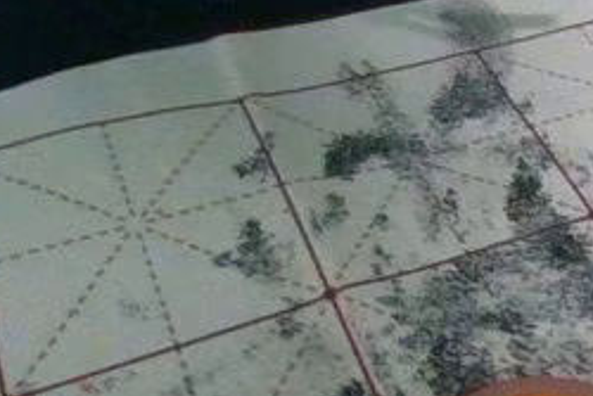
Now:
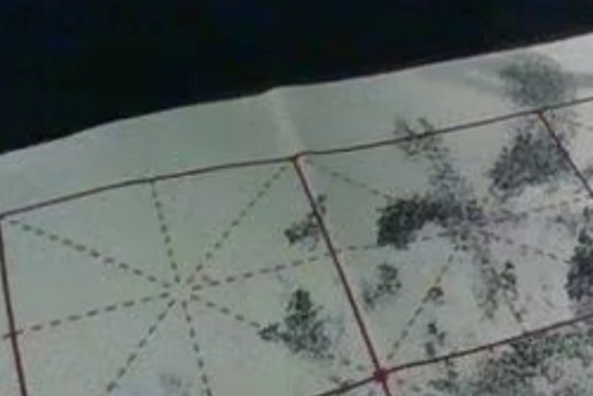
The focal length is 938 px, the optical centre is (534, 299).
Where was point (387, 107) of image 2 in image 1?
[331, 51]
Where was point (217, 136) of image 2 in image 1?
[164, 81]
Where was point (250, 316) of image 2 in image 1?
[203, 245]
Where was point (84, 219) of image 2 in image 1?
[38, 161]
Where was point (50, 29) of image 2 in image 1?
out of view
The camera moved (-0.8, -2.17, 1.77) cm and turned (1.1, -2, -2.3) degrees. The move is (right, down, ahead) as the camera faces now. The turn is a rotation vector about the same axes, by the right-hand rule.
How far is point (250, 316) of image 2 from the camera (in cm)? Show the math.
Same point in image 1: (203, 245)
Lens distortion: small
With the camera's turn undone = (203, 245) rotated by (-1.1, 2, 2.3) degrees = (242, 251)
Disparity in y = 251 - 316 = -65 px
Pixels from centre = 251 - 299 = -48 px
Depth = (focal length * move down - pixels from centre * move ahead) / disparity = (938 * (-2.17) - (-48) * 1.77) / (-65) = (-2035.46 - (-84.96)) / (-65) = -1950.5 / (-65) = 30.0 cm
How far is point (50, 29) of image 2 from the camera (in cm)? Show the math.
Same point in image 1: out of view, so can't triangulate
Depth by eye: about 36.6 cm
